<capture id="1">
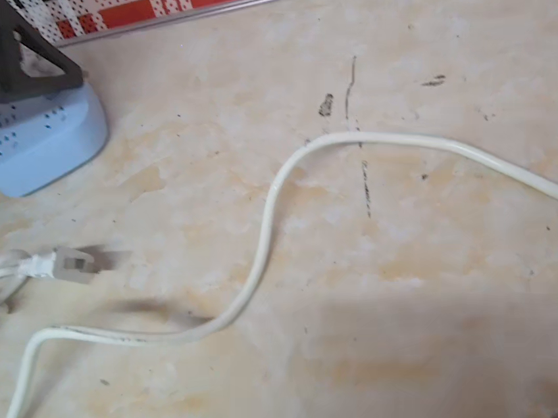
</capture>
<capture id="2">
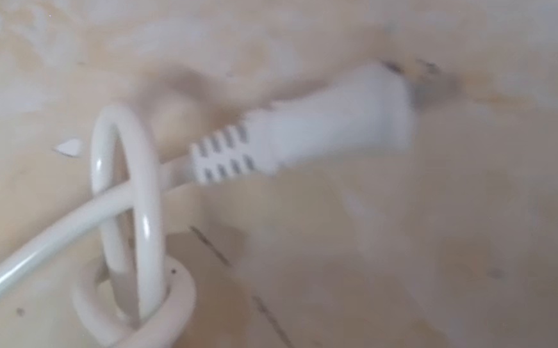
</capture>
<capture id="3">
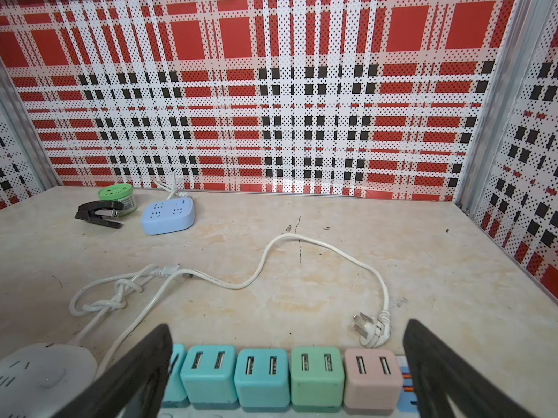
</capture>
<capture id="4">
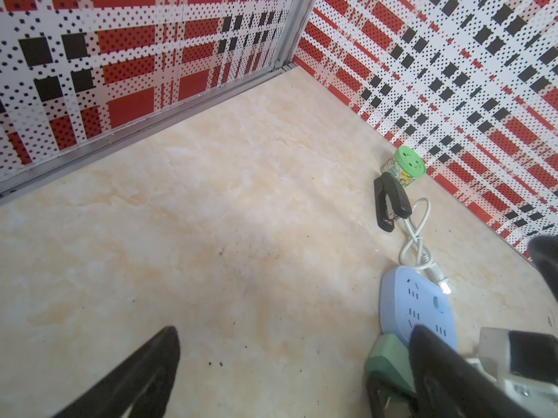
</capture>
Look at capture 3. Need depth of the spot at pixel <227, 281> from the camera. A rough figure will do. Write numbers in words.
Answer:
Fourteen inches.
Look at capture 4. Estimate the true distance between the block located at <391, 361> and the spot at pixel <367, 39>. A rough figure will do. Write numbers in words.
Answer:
Twenty-three inches.
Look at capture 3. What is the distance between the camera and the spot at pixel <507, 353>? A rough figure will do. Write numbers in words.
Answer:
Ten inches.
